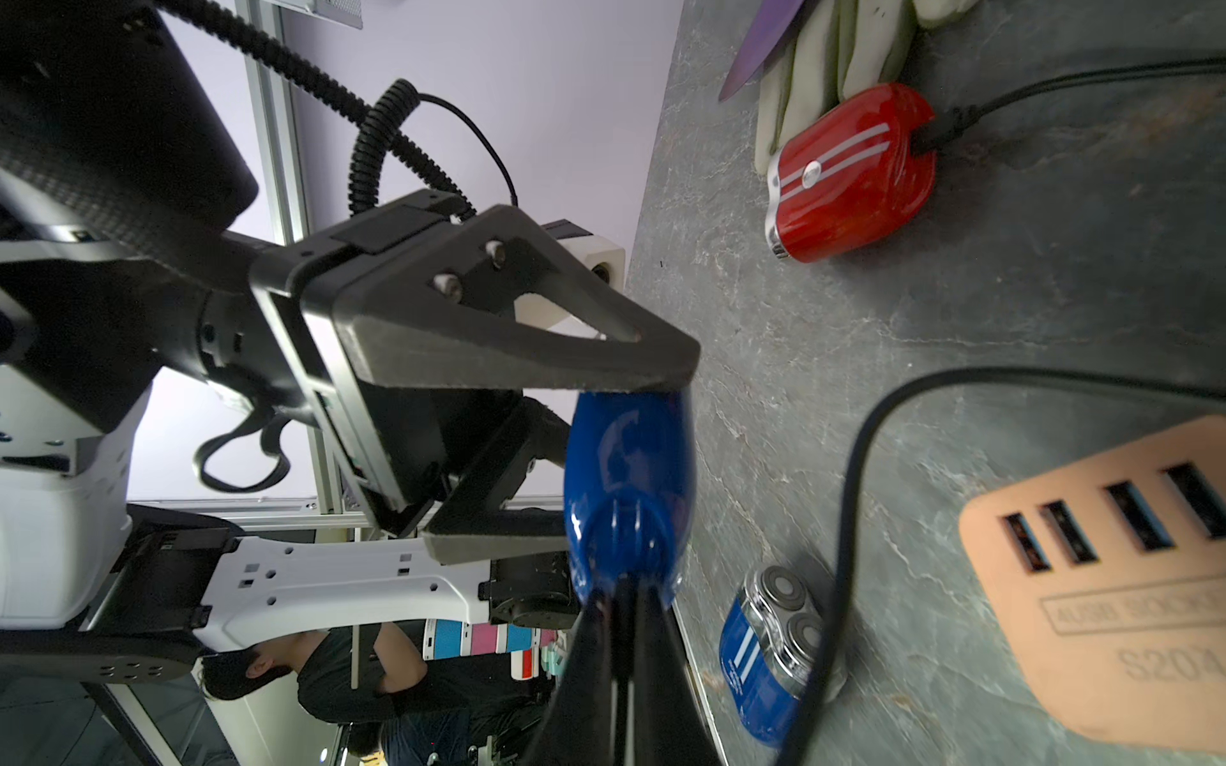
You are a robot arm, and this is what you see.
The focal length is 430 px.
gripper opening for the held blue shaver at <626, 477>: 0.030 m
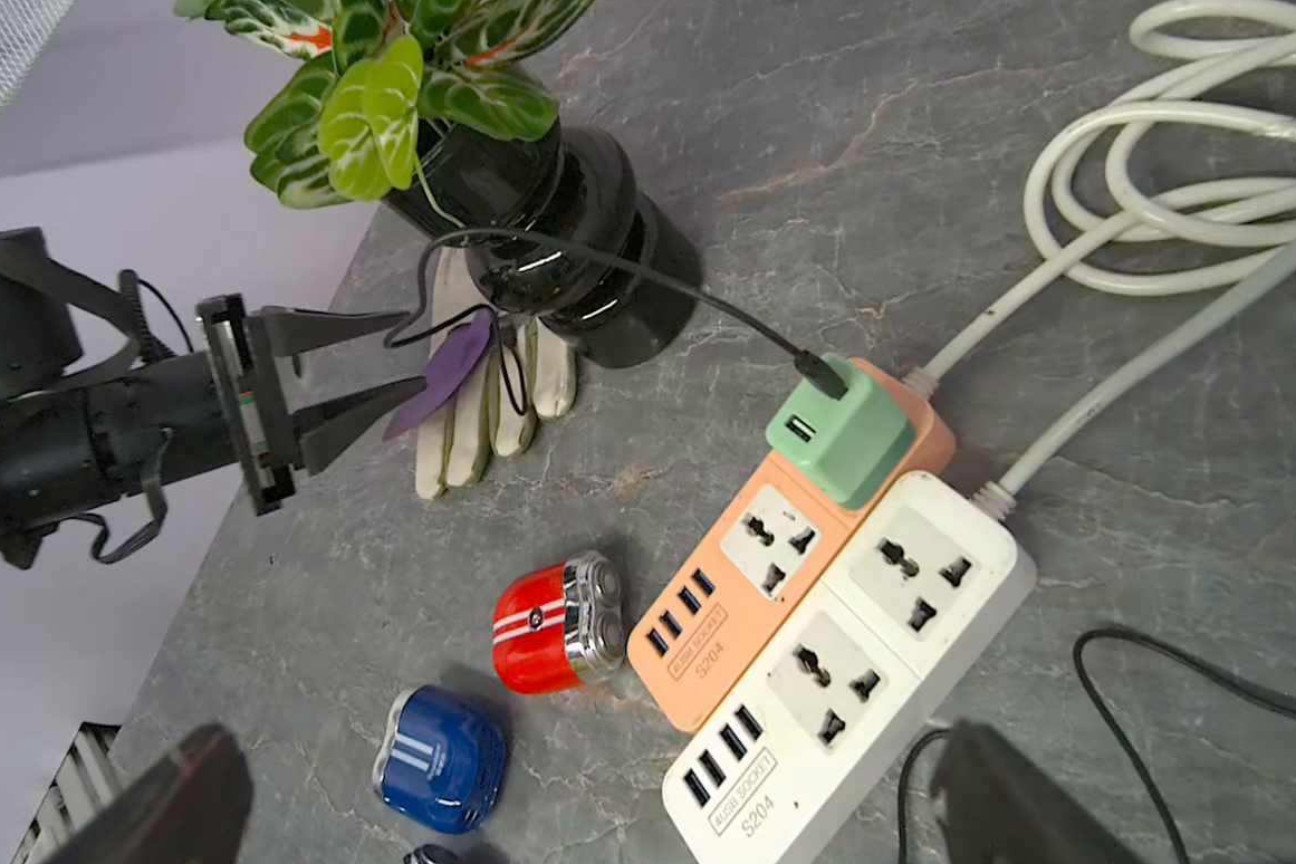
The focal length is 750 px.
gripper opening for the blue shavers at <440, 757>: 0.066 m
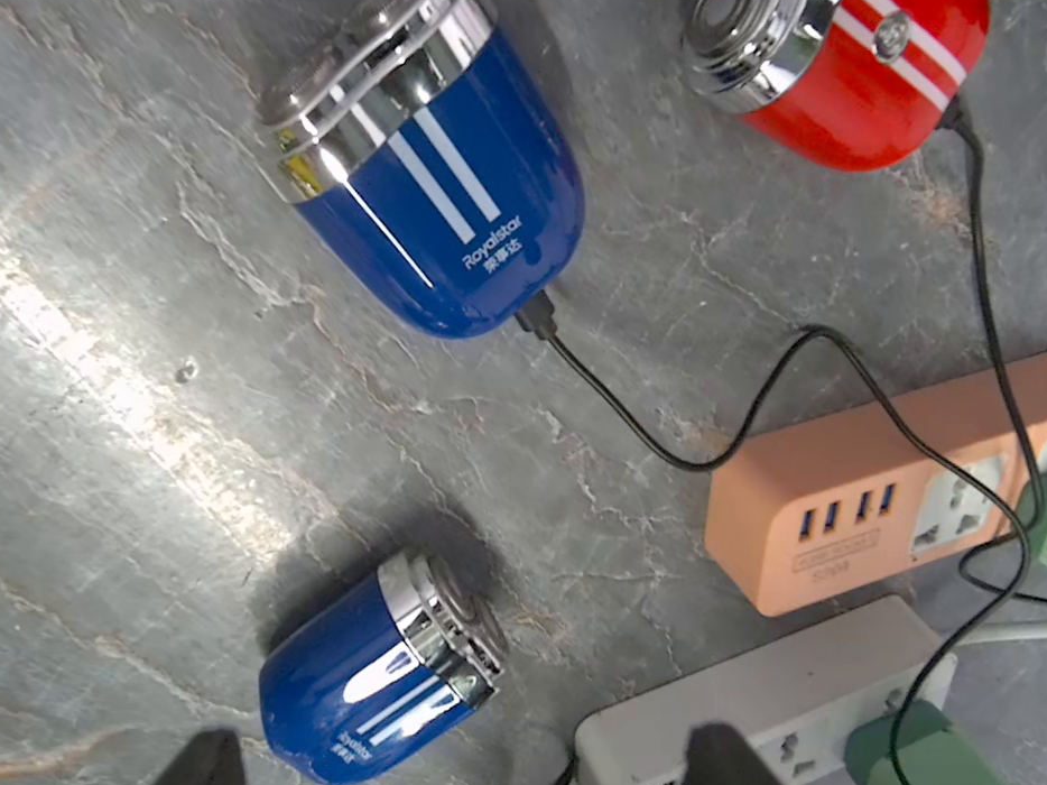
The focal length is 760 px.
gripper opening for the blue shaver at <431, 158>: 0.068 m
